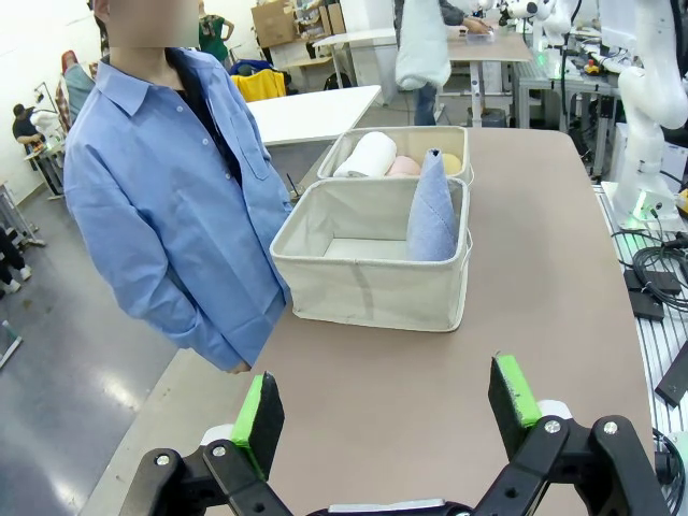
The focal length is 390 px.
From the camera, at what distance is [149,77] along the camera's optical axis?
47.6cm

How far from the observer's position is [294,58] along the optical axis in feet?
13.312

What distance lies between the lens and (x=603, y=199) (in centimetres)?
95.8

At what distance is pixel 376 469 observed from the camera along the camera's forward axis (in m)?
0.432

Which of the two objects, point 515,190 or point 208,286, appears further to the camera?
point 515,190

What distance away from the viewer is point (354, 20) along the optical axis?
3340mm

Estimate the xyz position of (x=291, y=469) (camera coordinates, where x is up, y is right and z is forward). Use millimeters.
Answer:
(-264, -66, 450)

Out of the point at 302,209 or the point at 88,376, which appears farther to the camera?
the point at 88,376

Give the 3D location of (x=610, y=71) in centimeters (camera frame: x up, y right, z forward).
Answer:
(104.8, 145.7, 158.5)

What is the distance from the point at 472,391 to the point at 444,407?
4.5 centimetres

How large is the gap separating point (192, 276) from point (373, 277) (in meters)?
0.268

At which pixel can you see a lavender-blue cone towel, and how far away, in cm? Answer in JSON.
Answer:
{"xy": [432, 210], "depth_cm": 57.8}

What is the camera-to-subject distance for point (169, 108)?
18.84 inches

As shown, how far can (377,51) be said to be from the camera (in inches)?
138.79

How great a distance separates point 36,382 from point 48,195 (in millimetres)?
3702

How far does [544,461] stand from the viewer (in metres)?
0.073

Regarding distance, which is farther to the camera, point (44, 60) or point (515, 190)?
point (44, 60)

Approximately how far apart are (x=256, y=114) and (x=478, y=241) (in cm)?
137.1
